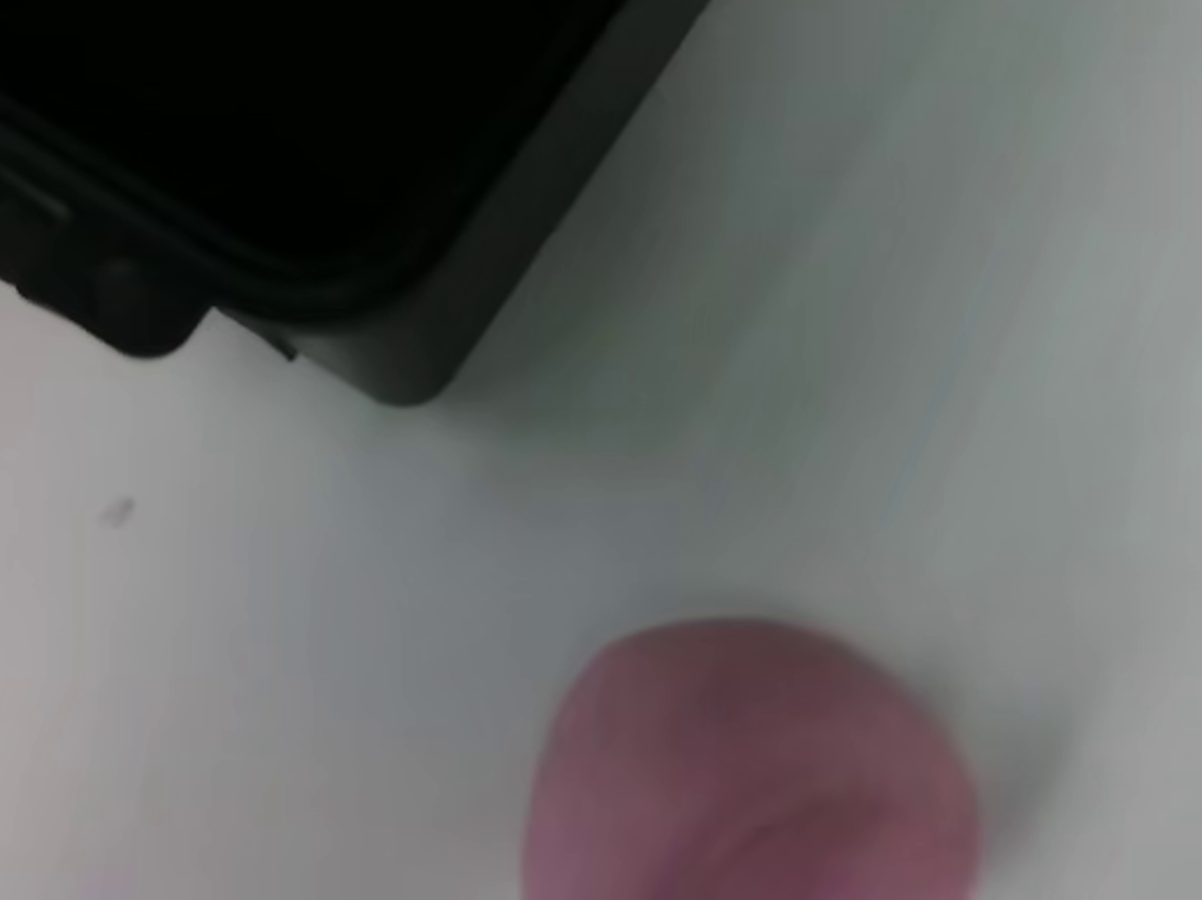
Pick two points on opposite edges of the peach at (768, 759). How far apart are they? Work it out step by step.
Actual span ~ 6.7 cm
Edges: (541, 759), (961, 759)
Apparent span = 961 - 541 = 420 px
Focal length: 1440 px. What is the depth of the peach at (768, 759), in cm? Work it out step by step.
Distance = focal length * actual span / apparent span = 1440 * 6.7 / 420 = 23.0 cm
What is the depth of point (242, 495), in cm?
25.2
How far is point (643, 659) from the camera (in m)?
0.237
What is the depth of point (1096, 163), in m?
0.251
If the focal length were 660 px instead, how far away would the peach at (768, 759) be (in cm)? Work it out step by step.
Distance = focal length * actual span / apparent span = 660 * 6.7 / 420 = 10.5 cm
